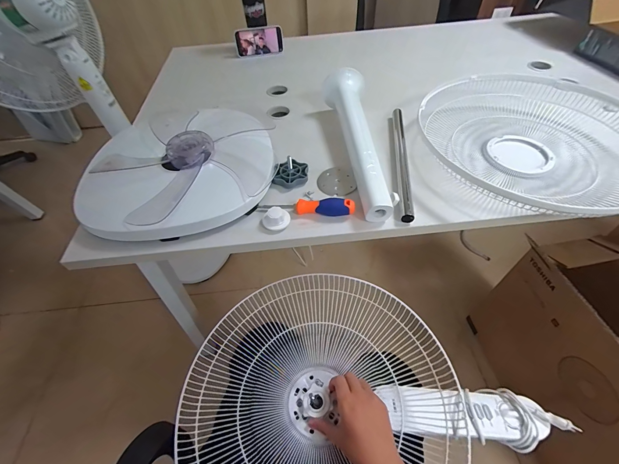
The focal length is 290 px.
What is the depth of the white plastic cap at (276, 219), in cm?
54.2
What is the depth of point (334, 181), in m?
0.616
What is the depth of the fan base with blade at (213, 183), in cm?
61.2
